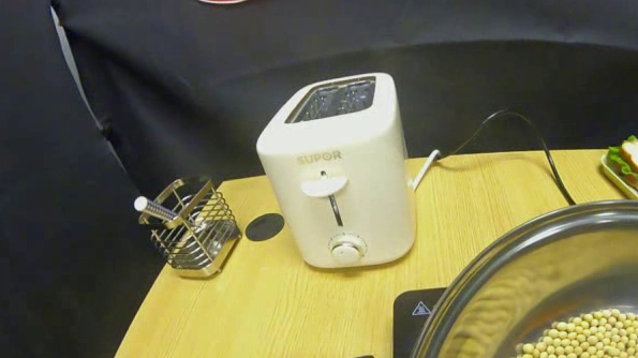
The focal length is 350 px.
Between the pot @ (612, 349) and the spot at (514, 160), the distance is 351 mm.
Of the pot @ (612, 349) and the spot at (270, 324), the camera is farther from the spot at (270, 324).
The range from the camera to the spot at (465, 191) is 388 mm.
The z-distance from the camera to the spot at (490, 56) is 439 mm.
The estimated depth of the spot at (574, 15) from the camera is 367 mm.
From where the picture was taken, the spot at (514, 160) is about 428 mm away.
The z-distance from the camera to the spot at (486, 69) is 451 mm.
The straight-line distance between the spot at (490, 56) and the spot at (574, 15) is 174 mm.
